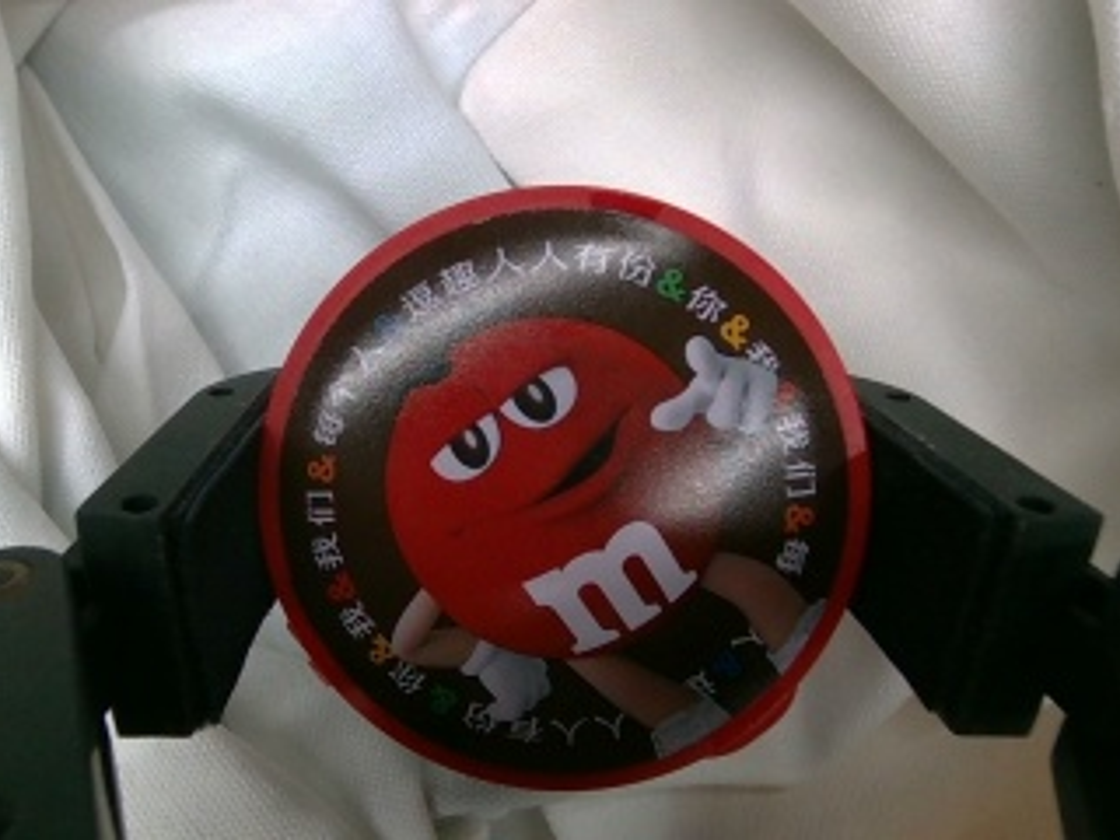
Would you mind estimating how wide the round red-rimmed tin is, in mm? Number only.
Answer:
56
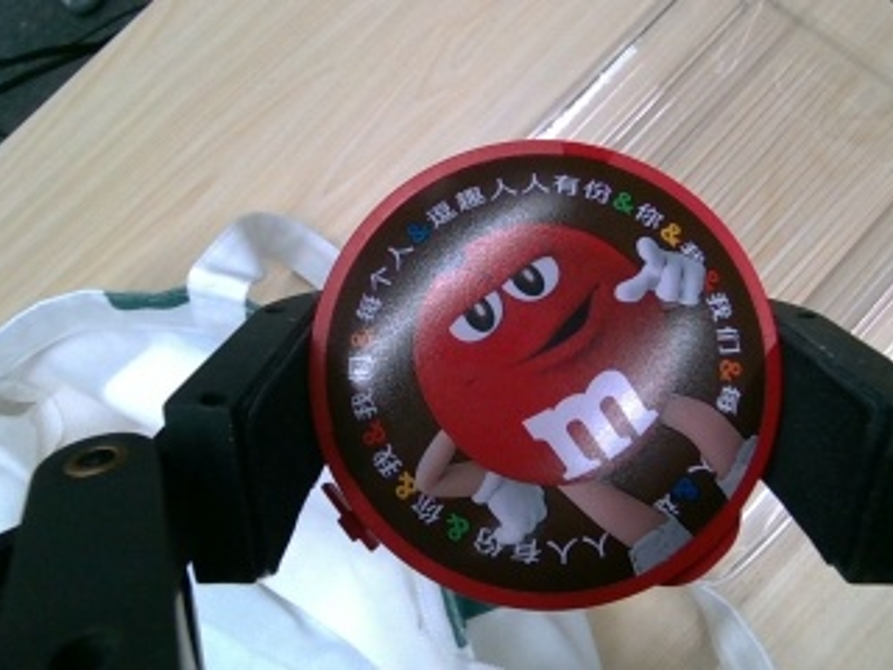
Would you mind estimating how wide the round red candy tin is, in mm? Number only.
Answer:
67
